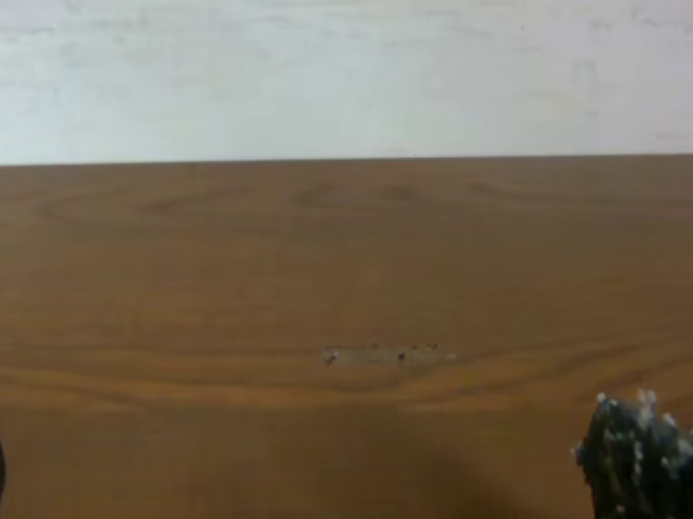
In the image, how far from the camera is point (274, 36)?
54.3 cm

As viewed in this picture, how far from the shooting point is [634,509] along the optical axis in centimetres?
8.9

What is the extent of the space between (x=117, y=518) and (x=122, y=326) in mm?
144

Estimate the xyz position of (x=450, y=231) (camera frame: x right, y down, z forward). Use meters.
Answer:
(0.083, -0.023, 0.492)

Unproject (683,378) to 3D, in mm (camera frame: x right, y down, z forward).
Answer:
(190, 68, 354)

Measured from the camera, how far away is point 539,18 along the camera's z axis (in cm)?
55.7

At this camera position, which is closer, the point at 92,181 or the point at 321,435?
the point at 321,435

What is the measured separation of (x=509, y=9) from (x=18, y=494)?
21.32 inches

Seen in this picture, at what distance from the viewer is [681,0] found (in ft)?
1.84

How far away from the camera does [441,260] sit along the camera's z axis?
17.88 inches

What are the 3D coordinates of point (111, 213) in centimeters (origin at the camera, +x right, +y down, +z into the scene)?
(-21.1, -4.1, 50.2)

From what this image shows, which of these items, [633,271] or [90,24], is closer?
[633,271]

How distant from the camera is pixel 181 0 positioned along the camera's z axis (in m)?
0.52

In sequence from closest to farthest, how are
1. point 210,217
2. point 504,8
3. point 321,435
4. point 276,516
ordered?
1. point 276,516
2. point 321,435
3. point 210,217
4. point 504,8

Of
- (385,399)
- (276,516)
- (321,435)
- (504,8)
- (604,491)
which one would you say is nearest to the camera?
(604,491)

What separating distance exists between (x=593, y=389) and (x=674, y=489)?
28.4 cm

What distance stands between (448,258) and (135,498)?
284 mm

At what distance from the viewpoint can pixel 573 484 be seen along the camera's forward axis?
0.29m

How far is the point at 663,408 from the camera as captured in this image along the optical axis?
0.33 m

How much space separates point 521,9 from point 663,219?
0.22 m

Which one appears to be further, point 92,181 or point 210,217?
point 92,181

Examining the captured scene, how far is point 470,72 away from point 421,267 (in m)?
0.24

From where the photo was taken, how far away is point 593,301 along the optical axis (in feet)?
1.36
